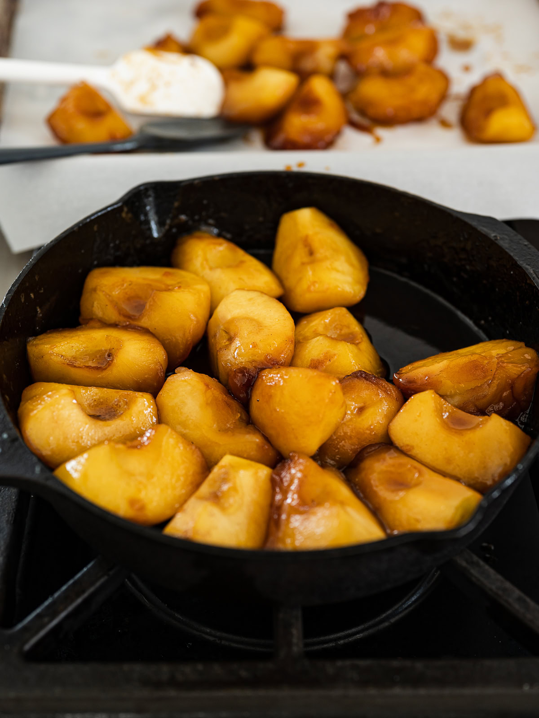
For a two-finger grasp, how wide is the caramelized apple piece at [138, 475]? 38 millimetres
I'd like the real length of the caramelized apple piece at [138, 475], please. 65 millimetres
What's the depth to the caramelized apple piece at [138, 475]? 450 millimetres
